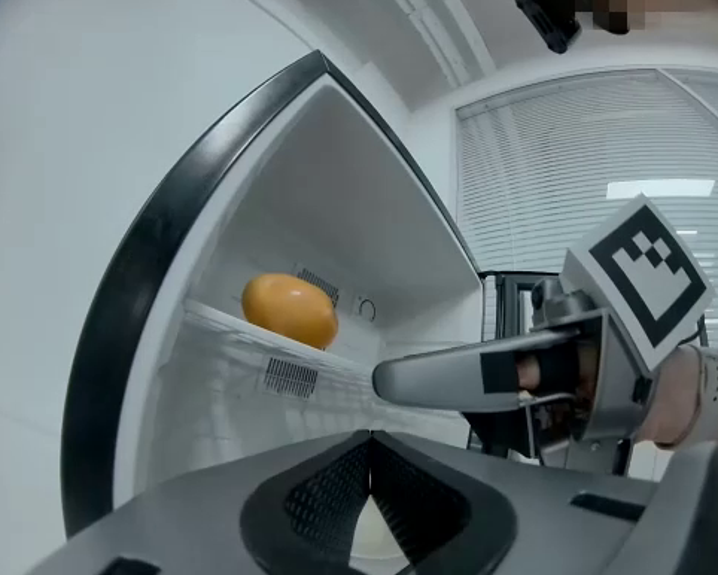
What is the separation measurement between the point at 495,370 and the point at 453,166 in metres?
0.909

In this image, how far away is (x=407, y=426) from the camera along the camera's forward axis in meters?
0.330

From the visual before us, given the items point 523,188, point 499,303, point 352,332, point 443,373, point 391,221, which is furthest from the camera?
point 523,188

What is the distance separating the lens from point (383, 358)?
43.3cm

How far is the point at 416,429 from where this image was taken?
12.55 inches

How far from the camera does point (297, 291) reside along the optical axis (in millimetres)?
183

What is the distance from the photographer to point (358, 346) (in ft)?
1.374

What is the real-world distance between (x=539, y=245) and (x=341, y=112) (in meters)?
0.566

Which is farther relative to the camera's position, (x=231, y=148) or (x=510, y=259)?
(x=510, y=259)

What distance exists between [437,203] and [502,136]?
0.866 m

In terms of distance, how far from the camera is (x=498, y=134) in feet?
2.523

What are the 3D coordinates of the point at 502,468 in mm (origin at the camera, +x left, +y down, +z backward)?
(-49, 60, -53)

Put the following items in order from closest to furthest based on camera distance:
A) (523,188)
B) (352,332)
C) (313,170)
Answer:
(313,170), (352,332), (523,188)

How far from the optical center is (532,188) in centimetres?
56.8

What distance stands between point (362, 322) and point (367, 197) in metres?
0.253

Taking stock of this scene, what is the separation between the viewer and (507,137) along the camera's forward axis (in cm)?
73.2

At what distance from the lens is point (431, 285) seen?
38.8 centimetres

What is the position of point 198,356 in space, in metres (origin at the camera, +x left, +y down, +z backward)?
(0.194, 0.078, -0.230)

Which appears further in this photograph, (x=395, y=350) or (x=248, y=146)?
(x=395, y=350)

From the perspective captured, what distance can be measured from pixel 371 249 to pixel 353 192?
10.3 centimetres

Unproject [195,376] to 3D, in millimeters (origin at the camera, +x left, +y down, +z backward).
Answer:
(197, 100, -222)

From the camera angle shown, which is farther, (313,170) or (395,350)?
(395,350)

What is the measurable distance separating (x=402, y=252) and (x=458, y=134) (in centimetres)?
96.8
